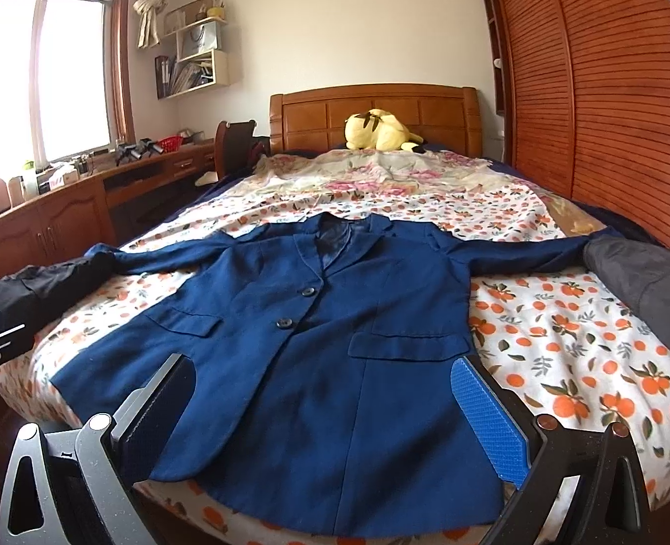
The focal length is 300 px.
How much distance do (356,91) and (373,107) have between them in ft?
0.55

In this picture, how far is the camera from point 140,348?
1.036 ft

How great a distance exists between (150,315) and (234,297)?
13.1cm

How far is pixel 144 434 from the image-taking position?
6.6cm

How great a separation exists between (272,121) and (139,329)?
1947mm

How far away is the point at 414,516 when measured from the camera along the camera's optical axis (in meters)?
0.15

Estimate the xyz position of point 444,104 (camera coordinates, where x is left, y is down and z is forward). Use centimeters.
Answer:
(-73.5, -110.4, 170.1)

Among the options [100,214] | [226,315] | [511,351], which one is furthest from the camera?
[100,214]

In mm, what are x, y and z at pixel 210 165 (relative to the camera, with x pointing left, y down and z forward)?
(882, -763, 1950)

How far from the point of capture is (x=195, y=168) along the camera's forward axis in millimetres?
1787

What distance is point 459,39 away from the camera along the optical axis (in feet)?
4.96

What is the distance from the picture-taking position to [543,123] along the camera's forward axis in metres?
1.04

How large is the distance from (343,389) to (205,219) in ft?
2.45

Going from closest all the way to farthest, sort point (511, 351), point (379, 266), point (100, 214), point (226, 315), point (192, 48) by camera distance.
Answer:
point (511, 351) → point (226, 315) → point (379, 266) → point (100, 214) → point (192, 48)

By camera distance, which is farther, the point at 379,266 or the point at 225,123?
the point at 225,123

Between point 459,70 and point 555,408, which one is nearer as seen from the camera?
point 555,408

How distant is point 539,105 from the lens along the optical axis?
40.58 inches

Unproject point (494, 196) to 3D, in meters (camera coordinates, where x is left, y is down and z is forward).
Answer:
(-0.509, -0.240, 0.857)

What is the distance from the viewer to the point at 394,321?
1.182 ft

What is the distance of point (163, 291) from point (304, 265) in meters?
0.27

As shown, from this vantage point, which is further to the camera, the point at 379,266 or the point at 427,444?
the point at 379,266

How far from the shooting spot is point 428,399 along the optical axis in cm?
23.8

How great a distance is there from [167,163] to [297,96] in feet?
3.23
